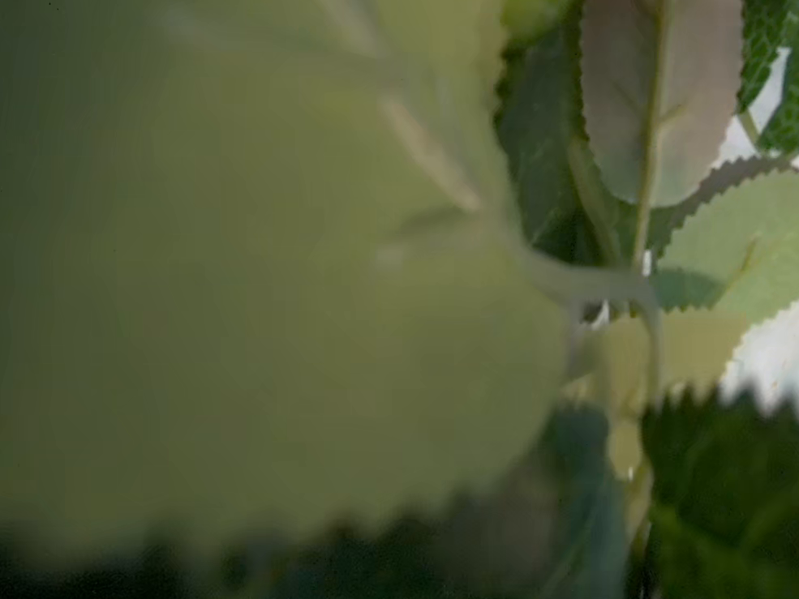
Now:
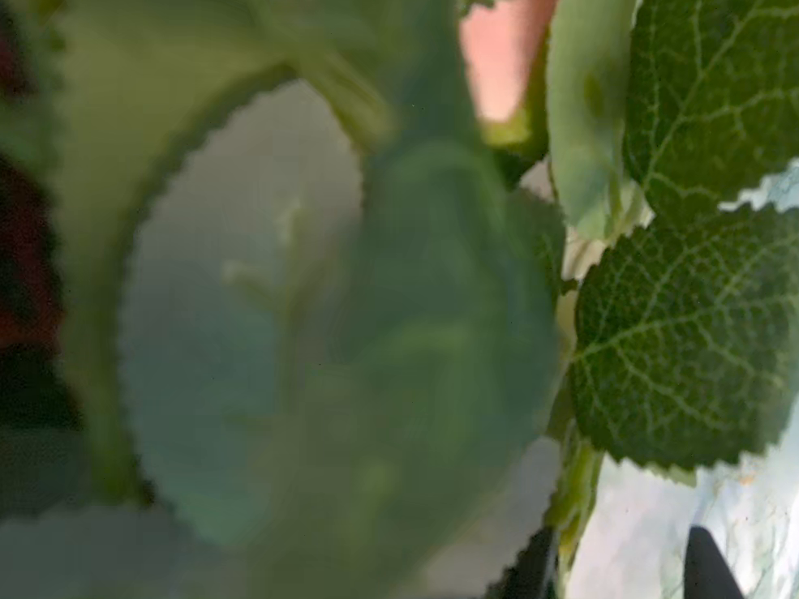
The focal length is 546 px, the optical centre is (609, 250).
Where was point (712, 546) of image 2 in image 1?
moved
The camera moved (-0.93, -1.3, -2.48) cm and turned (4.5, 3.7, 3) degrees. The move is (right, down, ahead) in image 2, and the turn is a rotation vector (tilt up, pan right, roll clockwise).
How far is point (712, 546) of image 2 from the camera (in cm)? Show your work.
Match in image 1: it moved, so can't triangulate
Estimated depth ≈ 8.7 cm
